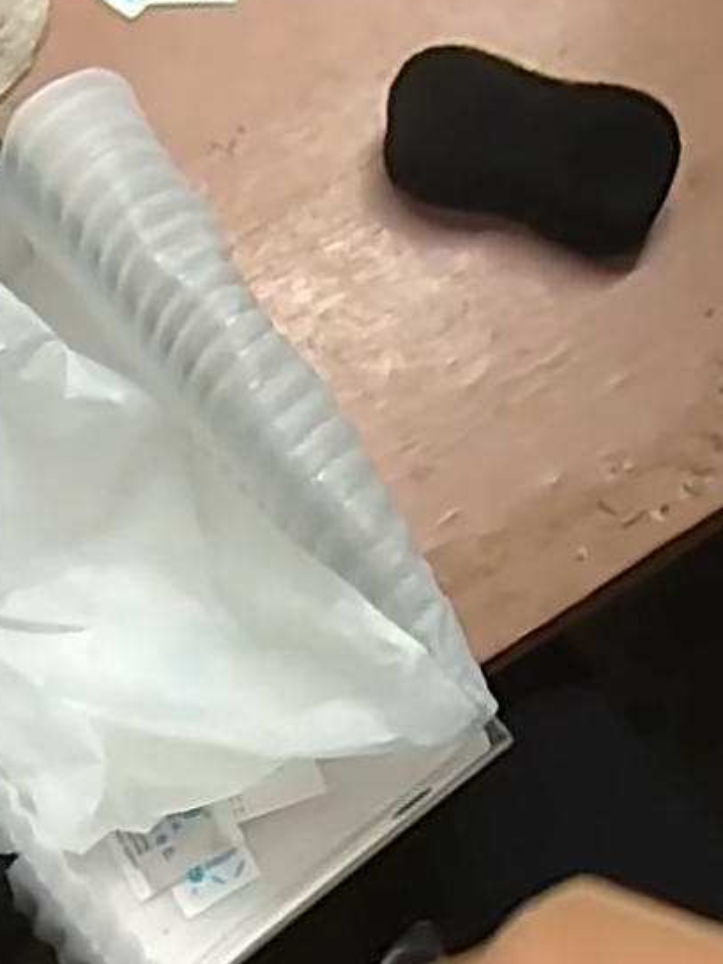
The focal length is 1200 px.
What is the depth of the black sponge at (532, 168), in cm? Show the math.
Edges: (386, 102), (668, 197)
True span ≈ 13.4 cm
Span in pixels = sqrt((668 - 386)^2 + (197 - 102)^2) = 298 px
Distance = focal length * true span / span in pixels = 1200 * 13.4 / 298 = 54.0 cm
